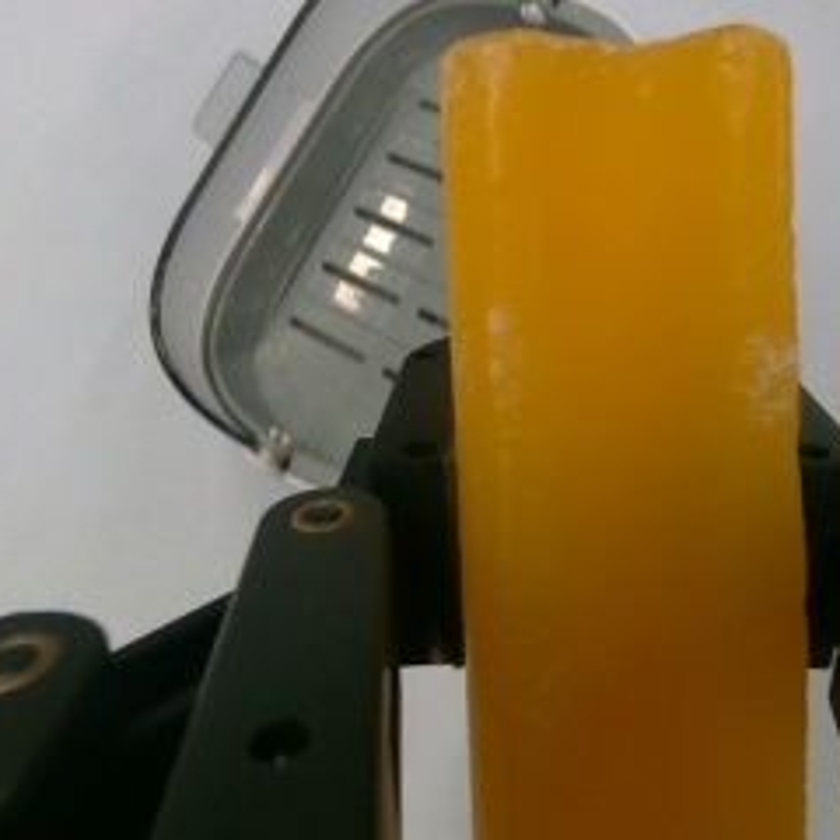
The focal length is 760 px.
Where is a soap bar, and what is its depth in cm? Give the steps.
Pixel: (614, 145)
Edges: (456, 441), (795, 431)
Span in the image = √((795 − 456)² + (441 − 431)²) = 339 px
Actual span ≈ 3.4 cm
Depth = focal length × actual span ÷ span in the image = 760 × 3.4 ÷ 339 = 7.6 cm
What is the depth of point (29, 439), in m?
0.224
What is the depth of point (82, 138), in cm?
23.4
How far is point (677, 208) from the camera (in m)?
0.073
